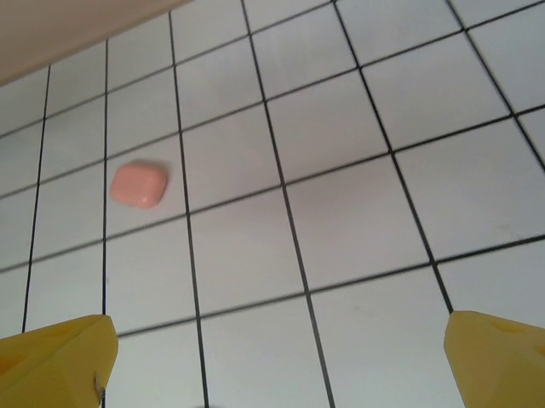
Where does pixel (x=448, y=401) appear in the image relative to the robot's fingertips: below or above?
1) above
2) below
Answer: 2)
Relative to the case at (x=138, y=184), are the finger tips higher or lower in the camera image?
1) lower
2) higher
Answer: 1)
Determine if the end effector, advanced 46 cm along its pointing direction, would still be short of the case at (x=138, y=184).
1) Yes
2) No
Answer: 2)
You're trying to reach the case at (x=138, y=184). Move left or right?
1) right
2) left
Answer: 2)
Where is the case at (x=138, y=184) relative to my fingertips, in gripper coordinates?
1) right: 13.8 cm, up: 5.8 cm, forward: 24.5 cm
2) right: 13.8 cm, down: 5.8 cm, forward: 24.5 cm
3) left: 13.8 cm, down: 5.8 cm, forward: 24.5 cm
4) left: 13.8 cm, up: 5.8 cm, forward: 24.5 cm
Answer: 3)
